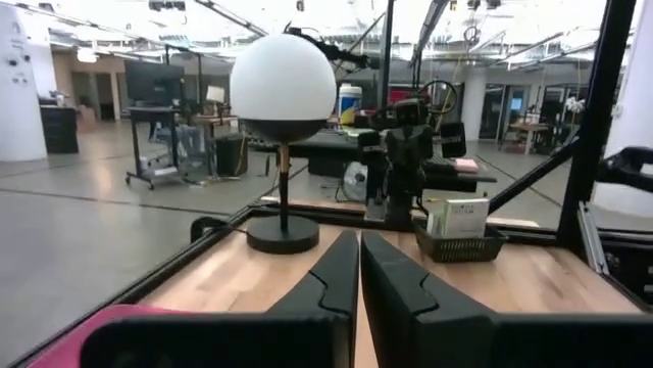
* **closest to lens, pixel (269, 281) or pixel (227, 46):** Pixel (269, 281)
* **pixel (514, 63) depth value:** 4.67 metres
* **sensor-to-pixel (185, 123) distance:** 4.33 metres
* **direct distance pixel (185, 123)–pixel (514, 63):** 4.64 metres
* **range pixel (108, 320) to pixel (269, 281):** 0.28 metres
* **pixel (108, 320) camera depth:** 0.33 metres
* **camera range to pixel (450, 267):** 0.68 metres
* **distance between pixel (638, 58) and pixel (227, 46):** 5.09 metres
